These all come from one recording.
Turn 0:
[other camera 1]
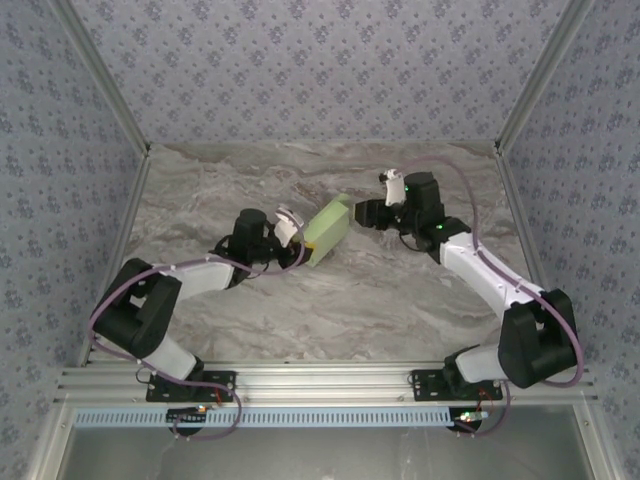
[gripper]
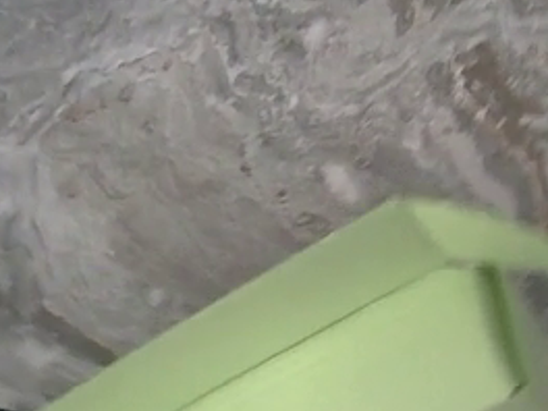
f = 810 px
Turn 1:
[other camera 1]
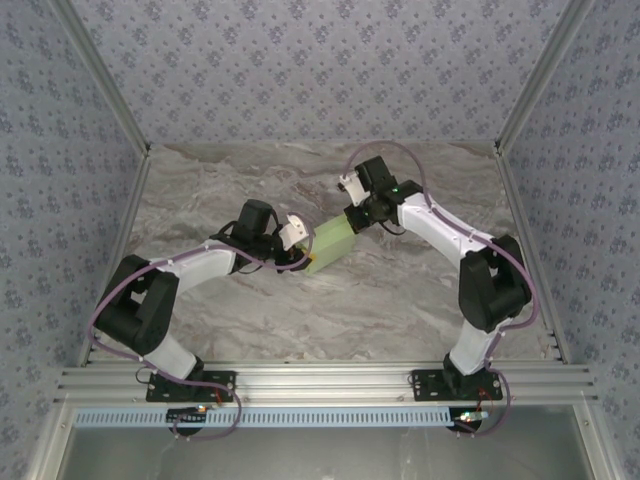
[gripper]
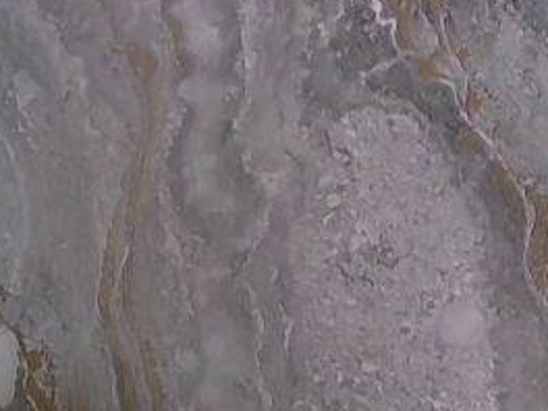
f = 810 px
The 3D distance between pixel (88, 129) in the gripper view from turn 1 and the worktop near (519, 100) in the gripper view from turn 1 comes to 11.9 cm.
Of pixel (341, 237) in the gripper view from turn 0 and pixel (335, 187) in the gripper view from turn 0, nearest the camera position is pixel (341, 237) in the gripper view from turn 0.
